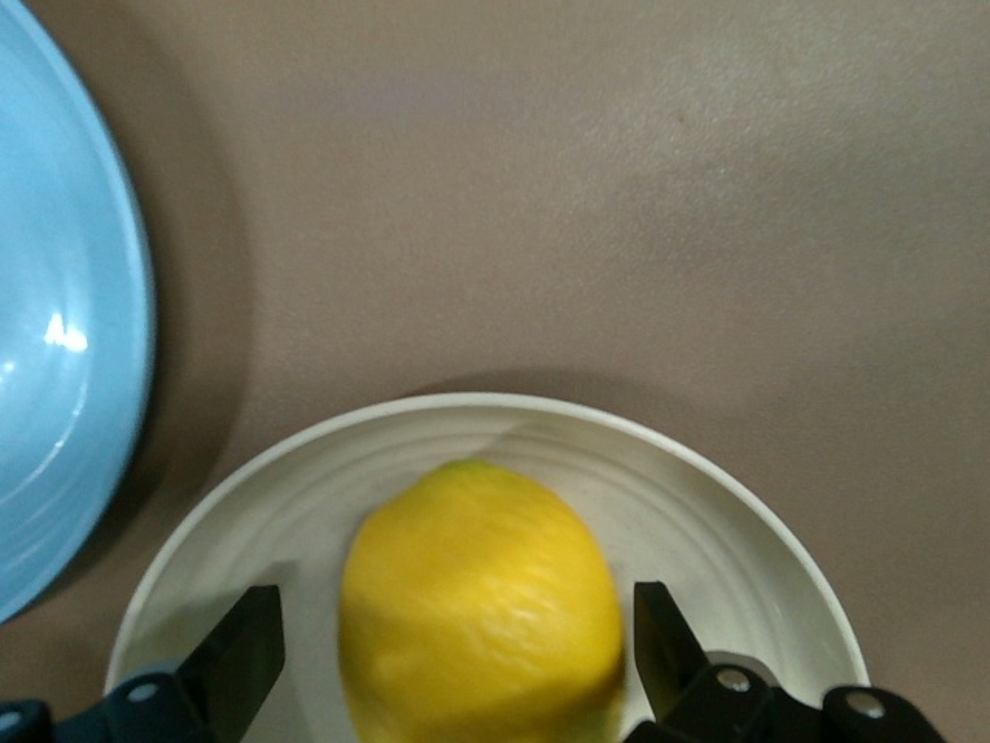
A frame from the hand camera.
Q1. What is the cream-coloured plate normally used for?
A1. Holding or serving food.

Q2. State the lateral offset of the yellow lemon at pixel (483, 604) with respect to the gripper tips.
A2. Right by 7 mm

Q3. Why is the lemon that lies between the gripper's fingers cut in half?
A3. The lemon does not appear to be cut; its visible skin is intact.

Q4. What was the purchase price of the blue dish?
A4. The photo cannot show this.

